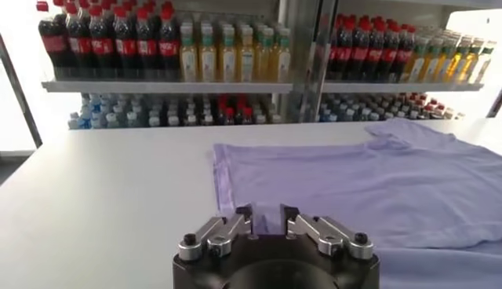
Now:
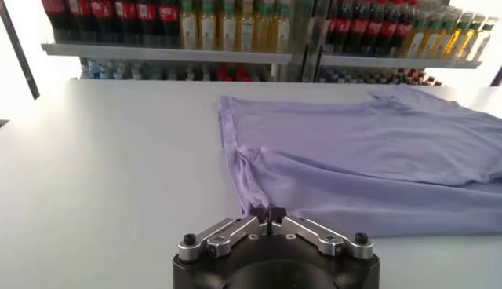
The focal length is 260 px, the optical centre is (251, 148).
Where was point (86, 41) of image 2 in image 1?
[87, 77]
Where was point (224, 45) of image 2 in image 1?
[225, 76]
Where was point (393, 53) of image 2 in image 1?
[395, 78]
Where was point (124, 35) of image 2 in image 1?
[124, 71]
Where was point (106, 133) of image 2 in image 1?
[99, 198]
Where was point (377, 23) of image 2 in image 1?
[377, 50]
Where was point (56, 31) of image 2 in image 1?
[57, 69]
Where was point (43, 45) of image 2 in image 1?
[43, 83]
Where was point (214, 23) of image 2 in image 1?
[214, 55]
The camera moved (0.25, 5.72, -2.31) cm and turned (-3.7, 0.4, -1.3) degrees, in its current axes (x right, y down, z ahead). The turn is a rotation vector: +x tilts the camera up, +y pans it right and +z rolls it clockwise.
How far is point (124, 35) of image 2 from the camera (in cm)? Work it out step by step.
Match in image 1: (124, 71)
Lens distortion: small
With the camera's turn undone = (124, 71) rotated by (3.7, -0.4, 1.3) degrees = (121, 49)
Disparity in y = 49 - 35 = 14 px
Pixels from centre = 49 - 148 = -99 px
Depth = (focal length * move down - pixels from centre * move ahead) / disparity = (260 * 5.72 - (-99) * (-2.31)) / 14 = (1487.2 - 228.69) / 14 = 1258.51 / 14 = 89.9 cm
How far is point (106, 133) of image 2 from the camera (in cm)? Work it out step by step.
Match in image 1: (99, 198)
Lens distortion: small
With the camera's turn undone = (99, 198) rotated by (3.7, -0.4, 1.3) degrees = (97, 178)
Disparity in y = 178 - 133 = 45 px
Pixels from centre = 178 - 148 = 30 px
Depth = (focal length * move down - pixels from centre * move ahead) / disparity = (260 * 5.72 - 30 * (-2.31)) / 45 = (1487.2 - (-69.3)) / 45 = 1556.5 / 45 = 34.6 cm
